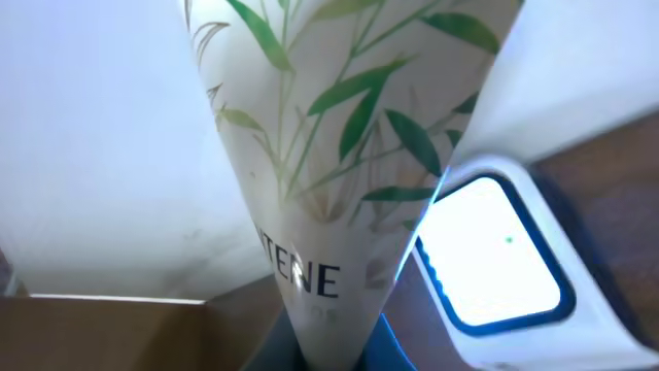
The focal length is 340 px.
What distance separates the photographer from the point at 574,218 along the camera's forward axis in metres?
0.222

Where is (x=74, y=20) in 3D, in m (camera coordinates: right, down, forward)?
(-0.105, -0.069, 0.138)

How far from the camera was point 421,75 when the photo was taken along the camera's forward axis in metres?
0.057

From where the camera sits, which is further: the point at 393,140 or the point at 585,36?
the point at 585,36

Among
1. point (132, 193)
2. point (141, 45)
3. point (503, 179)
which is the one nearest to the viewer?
point (141, 45)

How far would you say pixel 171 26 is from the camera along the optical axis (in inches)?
5.70

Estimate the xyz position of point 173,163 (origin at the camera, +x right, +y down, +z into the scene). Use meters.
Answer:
(-0.113, -0.016, 0.246)

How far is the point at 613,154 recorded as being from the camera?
21.2cm

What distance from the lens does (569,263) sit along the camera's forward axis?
6.22 inches

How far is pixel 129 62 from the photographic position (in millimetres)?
158

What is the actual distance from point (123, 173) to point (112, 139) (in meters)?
0.049

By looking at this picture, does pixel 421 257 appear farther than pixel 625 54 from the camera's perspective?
Yes

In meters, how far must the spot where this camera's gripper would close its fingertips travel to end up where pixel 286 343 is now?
0.032

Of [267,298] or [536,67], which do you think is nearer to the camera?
[536,67]

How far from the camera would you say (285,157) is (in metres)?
0.061

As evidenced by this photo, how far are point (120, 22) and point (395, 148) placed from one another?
0.142 metres

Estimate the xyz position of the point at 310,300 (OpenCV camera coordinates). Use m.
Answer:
(-0.003, 0.022, 0.063)

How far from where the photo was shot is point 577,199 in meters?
0.223

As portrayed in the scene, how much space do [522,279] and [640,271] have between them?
0.251 feet

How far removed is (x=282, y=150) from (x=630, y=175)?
24.0 centimetres

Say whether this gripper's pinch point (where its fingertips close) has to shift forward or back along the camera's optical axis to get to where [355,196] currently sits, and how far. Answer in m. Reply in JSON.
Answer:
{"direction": "back", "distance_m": 0.036}

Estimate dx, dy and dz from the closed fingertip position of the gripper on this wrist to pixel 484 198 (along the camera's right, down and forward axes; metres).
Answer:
(0.088, -0.027, 0.091)

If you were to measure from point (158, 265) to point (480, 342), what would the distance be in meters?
0.487

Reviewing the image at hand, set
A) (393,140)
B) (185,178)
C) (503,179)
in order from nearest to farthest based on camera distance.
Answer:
(393,140) < (503,179) < (185,178)

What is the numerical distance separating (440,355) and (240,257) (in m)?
0.307

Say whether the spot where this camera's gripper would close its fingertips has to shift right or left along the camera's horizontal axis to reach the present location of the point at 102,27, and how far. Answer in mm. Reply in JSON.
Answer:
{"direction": "left", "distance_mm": 96}

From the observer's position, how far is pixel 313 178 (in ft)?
0.194
